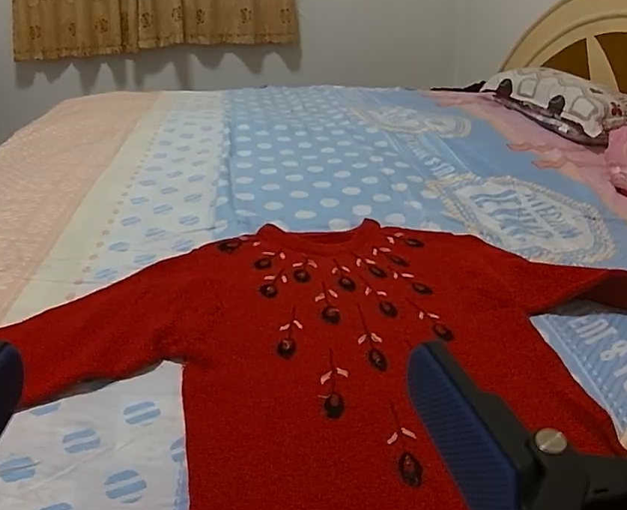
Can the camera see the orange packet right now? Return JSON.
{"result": false}
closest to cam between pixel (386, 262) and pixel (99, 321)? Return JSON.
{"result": "pixel (99, 321)"}
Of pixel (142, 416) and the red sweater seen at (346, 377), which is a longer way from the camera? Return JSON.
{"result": "red sweater seen at (346, 377)"}
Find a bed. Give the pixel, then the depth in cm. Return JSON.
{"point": [151, 167], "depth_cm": 79.5}
